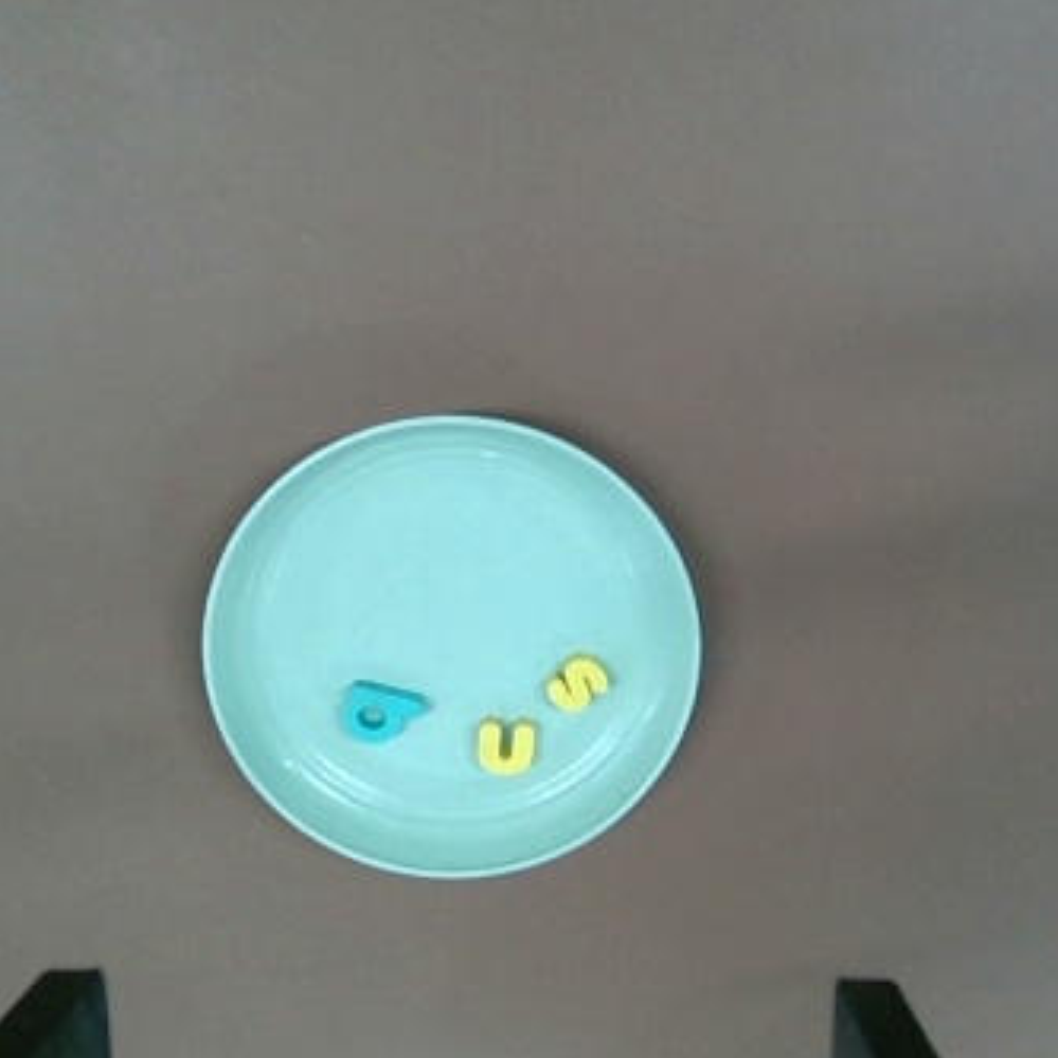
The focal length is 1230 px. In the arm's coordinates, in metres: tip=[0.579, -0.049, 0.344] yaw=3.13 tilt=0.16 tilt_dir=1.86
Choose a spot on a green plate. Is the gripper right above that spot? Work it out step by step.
Green plate: at (462, 538)
Where the gripper would land: (486, 482)
Error right in the picture ≈ -0.011 m
Error up in the picture ≈ -0.023 m
Picture right, in the arm's axes = (cos(yaw), sin(yaw)) = (cos(3.13), sin(3.13)) = (-1.000, 0.012)
Picture up, in the arm's axes = (-sin(yaw), cos(yaw)) = (-0.012, -1.000)
Move = error right × picture right + error up × picture up = -0.011 × (-1.000, 0.012) + (-0.023) × (-0.012, -1.000) = (0.011, 0.023) m
Goal = tip + move = (0.579, -0.049) + (0.011, 0.023) = (0.590, -0.026) m
Length of the move = √(0.011² + 0.023²) = 0.025 m
Lined up (within 0.02 m)? 0.025 ≥ 0.02, so no
